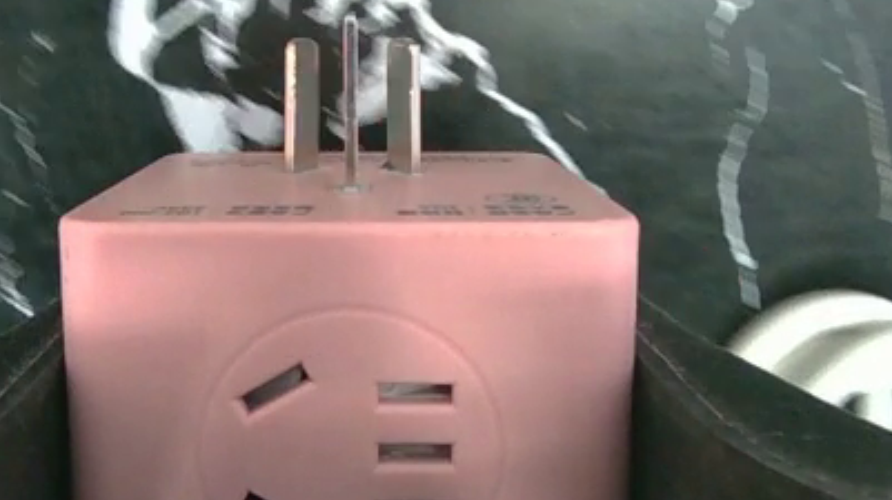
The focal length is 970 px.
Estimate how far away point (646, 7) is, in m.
0.156
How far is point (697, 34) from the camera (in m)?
0.159
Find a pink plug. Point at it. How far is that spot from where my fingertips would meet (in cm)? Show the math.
Where the fingertips would meet: at (354, 278), depth: about 14.9 cm
Pink plug: at (348, 316), depth: about 9.7 cm
Ahead = object depth - fingertip depth = 9.7 - 14.9 = -5.2 cm
Right of the fingertips: about 0.0 cm
Down from the fingertips: about -0.3 cm
Straight-line distance = sqrt(ahead^2 + right^2 + down^2) = sqrt((-5.2)^2 + 0.0^2 + (-0.3)^2) = 5.2 cm
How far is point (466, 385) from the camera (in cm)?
9.9
